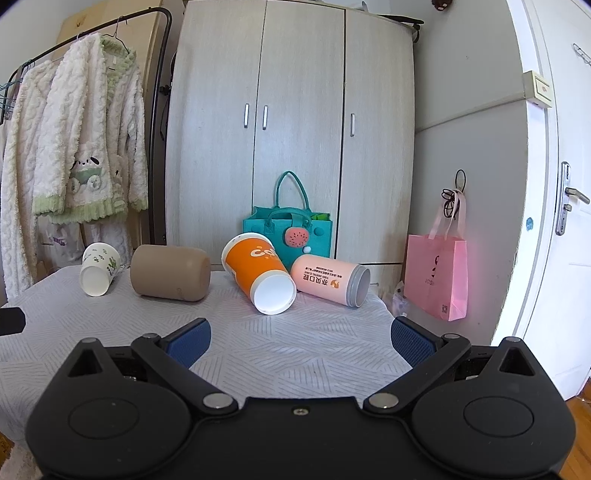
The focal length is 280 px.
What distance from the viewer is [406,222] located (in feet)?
4.019

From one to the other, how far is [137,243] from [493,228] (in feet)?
4.583

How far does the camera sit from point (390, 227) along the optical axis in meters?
1.213

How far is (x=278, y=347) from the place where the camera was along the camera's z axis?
11.22 inches

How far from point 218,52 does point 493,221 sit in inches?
46.27

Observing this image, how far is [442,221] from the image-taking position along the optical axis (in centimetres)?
91.1

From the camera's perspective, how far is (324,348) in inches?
11.28

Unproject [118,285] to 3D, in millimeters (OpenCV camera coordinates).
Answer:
(-297, 71, 397)

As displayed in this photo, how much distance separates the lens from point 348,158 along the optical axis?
1.114 meters

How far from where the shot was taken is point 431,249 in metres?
0.925

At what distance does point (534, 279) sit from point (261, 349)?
0.780 metres

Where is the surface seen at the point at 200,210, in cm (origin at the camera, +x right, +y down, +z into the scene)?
(-37.3, -12.1, 105.8)

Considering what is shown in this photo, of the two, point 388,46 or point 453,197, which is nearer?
point 453,197

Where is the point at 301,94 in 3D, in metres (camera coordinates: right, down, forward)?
(0.021, -0.590, 1.027)

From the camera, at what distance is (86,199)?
26.53 inches

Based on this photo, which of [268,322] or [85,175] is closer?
[268,322]

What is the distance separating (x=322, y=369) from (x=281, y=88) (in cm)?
106.2

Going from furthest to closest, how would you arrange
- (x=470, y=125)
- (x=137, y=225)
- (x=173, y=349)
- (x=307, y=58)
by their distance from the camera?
(x=137, y=225) → (x=307, y=58) → (x=470, y=125) → (x=173, y=349)

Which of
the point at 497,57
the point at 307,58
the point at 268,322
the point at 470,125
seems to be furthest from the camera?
the point at 307,58

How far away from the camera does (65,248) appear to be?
1038 millimetres

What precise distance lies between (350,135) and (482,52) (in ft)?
2.145

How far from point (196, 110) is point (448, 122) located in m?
0.985

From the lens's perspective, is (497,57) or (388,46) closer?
(497,57)
